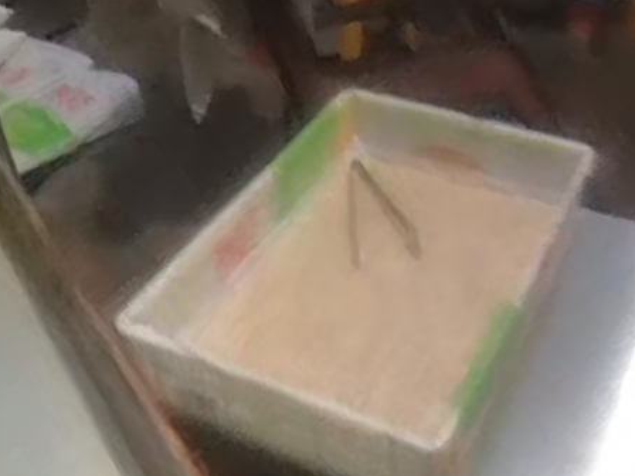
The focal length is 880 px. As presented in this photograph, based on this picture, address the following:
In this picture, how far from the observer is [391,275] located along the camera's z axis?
1.241m

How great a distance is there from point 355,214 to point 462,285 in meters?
0.207

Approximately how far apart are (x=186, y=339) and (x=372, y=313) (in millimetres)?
247

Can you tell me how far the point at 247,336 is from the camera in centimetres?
114.8

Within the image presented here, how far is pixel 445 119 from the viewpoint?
137.8cm

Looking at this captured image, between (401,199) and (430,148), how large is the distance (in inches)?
4.48

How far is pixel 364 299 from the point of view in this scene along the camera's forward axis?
1205mm

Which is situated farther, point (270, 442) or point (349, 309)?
point (349, 309)

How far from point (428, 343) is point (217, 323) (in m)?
0.277

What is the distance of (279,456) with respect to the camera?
3.389ft

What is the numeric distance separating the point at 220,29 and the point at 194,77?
24.0 cm

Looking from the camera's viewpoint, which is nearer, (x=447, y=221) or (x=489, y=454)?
(x=489, y=454)

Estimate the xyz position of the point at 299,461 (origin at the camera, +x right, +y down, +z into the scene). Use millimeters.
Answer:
(-19, 257, 1022)

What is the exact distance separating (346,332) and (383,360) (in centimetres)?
7.0

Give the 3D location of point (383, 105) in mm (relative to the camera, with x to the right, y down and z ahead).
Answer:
(108, -216, 1420)

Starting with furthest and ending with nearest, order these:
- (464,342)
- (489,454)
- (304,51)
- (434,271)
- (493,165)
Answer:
(304,51), (493,165), (434,271), (464,342), (489,454)

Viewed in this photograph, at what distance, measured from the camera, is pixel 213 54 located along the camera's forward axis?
87.69 inches

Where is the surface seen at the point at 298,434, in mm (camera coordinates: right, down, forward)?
(-21, 222, 1006)

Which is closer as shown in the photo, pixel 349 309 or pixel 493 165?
pixel 349 309

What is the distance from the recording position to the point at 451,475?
36.92 inches

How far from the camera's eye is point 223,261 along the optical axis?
1212mm

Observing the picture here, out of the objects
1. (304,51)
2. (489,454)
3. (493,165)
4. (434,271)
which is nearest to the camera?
(489,454)

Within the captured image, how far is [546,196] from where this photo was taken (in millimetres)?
1362
